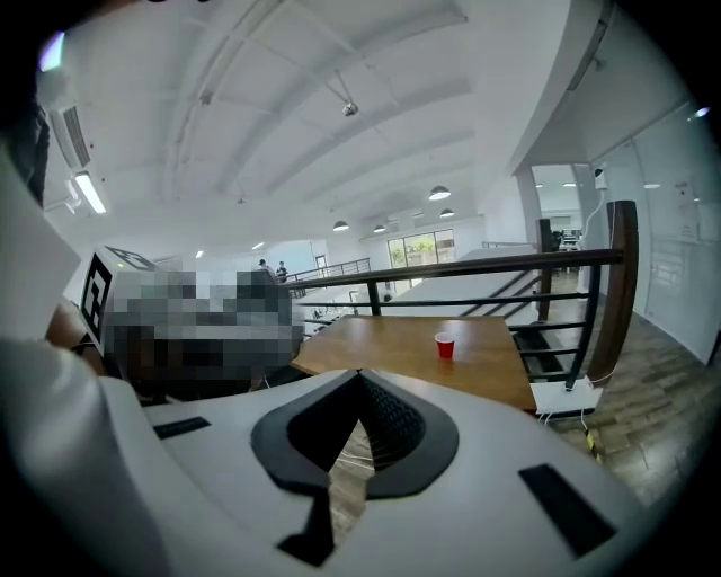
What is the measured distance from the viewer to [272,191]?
432.8 cm

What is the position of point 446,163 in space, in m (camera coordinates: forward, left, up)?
(3.799, -2.465, 3.398)

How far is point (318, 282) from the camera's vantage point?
1480mm

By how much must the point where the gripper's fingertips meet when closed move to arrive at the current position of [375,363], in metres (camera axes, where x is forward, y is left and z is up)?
(0.520, -0.077, -0.247)

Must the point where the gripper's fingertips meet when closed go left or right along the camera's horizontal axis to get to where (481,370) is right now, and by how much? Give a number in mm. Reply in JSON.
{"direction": "right", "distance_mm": 407}

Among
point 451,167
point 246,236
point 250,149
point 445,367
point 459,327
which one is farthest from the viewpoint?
point 246,236

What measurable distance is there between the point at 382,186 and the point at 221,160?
4.465 metres

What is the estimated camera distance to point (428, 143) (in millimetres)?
3119

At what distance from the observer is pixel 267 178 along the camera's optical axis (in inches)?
145.97

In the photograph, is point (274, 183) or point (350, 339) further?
point (274, 183)

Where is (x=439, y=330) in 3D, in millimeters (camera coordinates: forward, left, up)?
(762, -397, -215)

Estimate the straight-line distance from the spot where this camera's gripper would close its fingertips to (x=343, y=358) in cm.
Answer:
64.8

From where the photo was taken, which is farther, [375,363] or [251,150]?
[251,150]

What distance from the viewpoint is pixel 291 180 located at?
4.099 m

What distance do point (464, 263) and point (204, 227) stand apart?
18.536 feet

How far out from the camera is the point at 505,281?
1.814 m

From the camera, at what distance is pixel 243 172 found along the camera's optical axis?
124.44 inches

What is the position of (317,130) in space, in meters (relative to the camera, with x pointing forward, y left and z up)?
(2.554, 0.784, 3.024)

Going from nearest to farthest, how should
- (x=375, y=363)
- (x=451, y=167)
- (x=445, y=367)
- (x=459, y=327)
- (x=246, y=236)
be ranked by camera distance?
(x=445, y=367), (x=375, y=363), (x=459, y=327), (x=451, y=167), (x=246, y=236)

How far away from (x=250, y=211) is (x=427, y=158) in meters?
5.175

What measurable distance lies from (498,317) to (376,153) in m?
4.386

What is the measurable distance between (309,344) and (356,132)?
3.942m

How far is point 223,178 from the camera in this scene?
2949 millimetres

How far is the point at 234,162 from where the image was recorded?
8.605 ft

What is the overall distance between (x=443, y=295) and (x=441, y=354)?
1973 mm

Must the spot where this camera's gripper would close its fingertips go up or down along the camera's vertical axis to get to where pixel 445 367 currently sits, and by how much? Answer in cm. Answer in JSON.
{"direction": "down", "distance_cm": 22.4}

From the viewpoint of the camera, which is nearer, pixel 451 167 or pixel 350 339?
pixel 350 339
